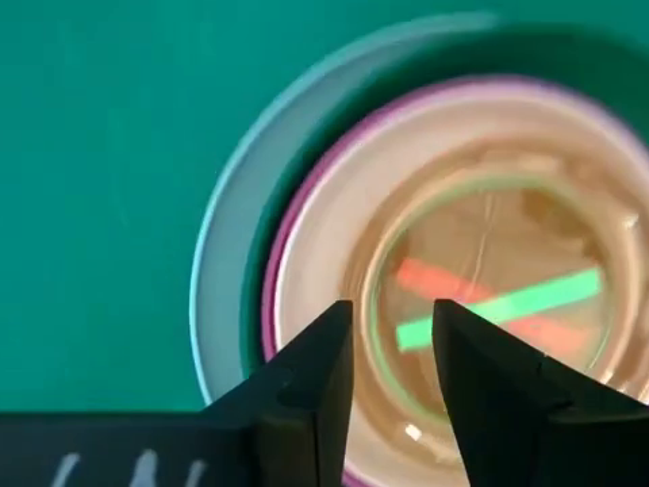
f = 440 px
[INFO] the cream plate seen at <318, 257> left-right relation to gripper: left
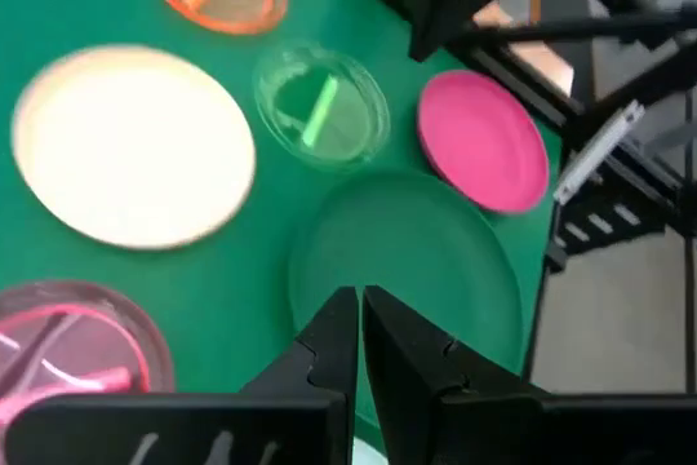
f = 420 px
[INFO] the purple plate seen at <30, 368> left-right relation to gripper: left
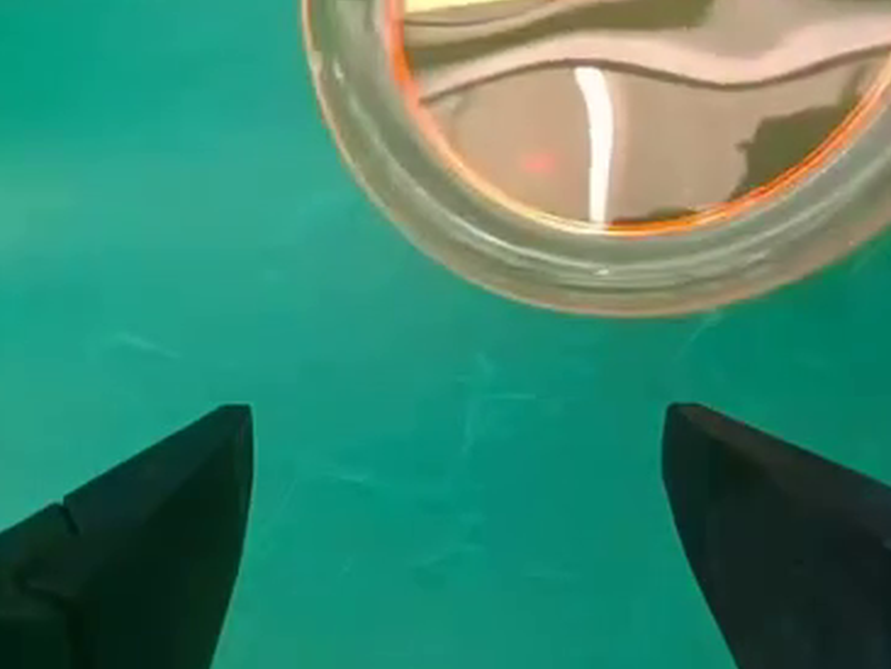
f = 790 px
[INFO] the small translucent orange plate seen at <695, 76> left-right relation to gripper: right
